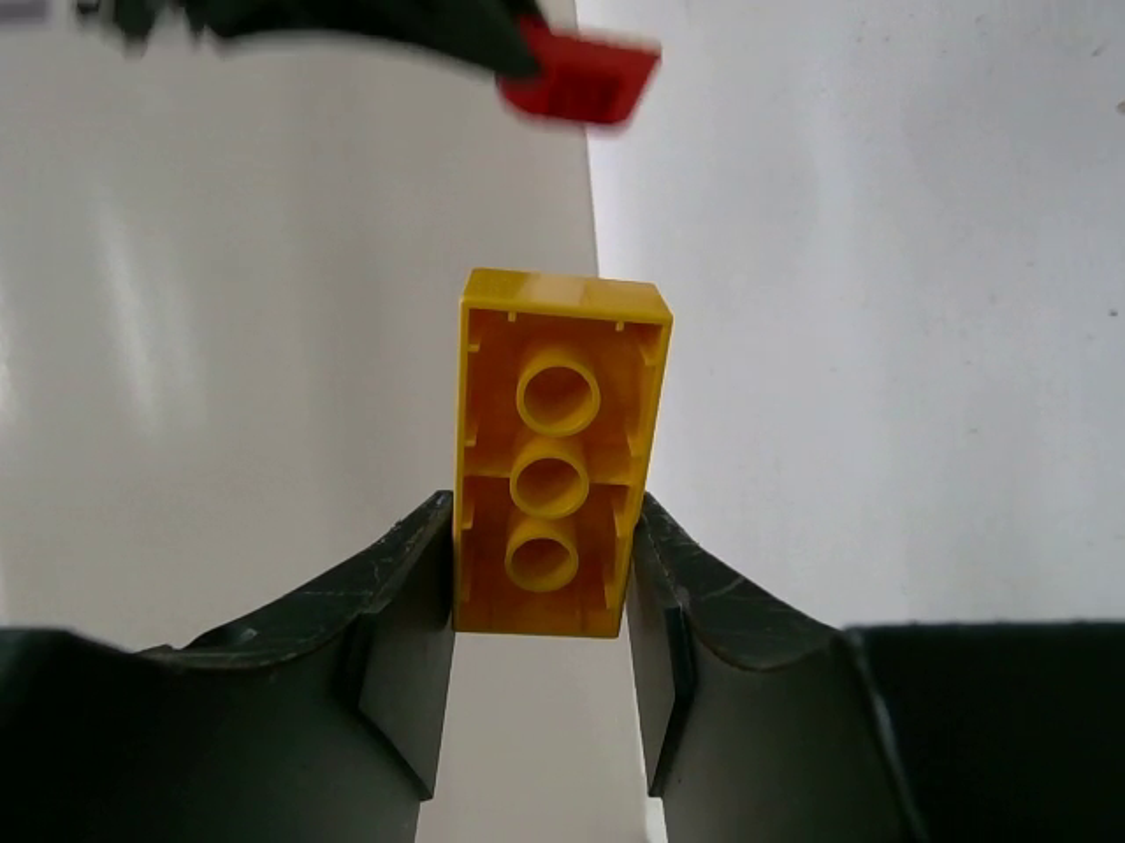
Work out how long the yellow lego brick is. 6.5 centimetres
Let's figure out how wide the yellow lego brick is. 3.2 centimetres
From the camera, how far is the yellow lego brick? 10.8 centimetres
